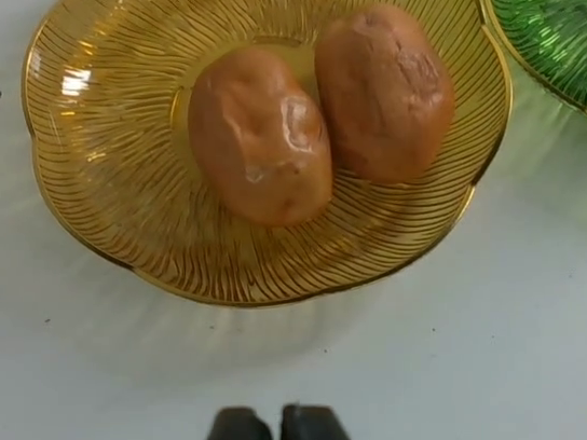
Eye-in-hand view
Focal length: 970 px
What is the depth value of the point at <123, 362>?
472 mm.
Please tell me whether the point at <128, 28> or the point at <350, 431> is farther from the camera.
The point at <128, 28>.
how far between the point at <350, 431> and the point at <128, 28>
243 mm.
